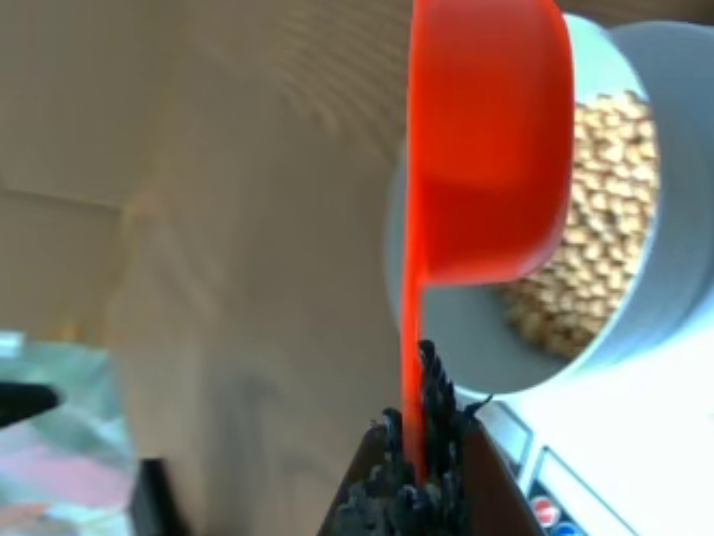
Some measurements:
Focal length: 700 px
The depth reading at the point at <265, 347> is 54.9 cm.
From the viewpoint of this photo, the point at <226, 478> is 58.0 cm away.
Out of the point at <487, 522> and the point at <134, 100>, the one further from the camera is the point at <134, 100>.
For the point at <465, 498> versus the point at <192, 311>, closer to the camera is the point at <465, 498>.
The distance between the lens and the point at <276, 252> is 55.4 cm.
